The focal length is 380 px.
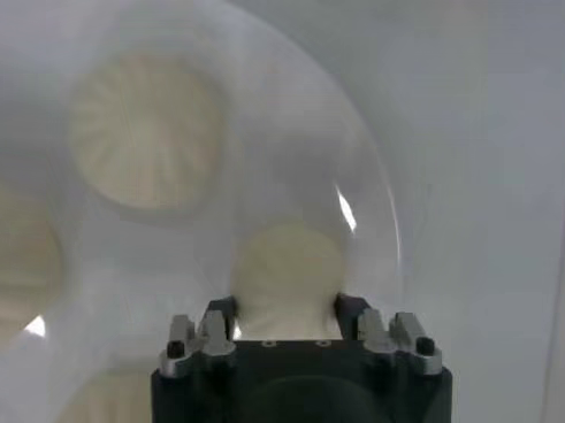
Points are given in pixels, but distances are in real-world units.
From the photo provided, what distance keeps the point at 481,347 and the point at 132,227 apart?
0.920ft

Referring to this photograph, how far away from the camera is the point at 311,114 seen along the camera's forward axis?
233 millimetres

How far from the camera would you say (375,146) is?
266 mm

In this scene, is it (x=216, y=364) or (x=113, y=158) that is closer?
(x=216, y=364)

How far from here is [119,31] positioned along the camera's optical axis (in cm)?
19.4

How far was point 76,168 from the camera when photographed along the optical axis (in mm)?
199

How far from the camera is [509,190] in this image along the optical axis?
308 millimetres

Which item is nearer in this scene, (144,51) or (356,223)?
(144,51)

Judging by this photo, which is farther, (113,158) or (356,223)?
(356,223)

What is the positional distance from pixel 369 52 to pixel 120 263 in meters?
0.211

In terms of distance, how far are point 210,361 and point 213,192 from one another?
0.107 metres

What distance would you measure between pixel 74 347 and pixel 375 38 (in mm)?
271

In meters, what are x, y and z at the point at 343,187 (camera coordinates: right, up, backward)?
(0.039, 0.015, -0.248)

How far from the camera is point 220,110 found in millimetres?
220

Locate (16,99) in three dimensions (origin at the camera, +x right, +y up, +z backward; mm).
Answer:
(-134, 56, -185)

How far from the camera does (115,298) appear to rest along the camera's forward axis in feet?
0.689

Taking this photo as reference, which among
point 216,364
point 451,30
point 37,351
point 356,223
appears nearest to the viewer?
point 216,364

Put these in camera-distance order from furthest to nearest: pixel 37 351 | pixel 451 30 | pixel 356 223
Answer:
pixel 451 30 > pixel 356 223 > pixel 37 351

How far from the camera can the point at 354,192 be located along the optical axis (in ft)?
0.820

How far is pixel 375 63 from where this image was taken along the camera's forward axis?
0.264 meters

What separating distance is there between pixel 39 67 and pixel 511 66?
1.071 feet

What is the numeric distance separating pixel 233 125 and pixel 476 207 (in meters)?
0.200

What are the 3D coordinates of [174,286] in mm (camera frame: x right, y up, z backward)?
(-64, -45, -221)
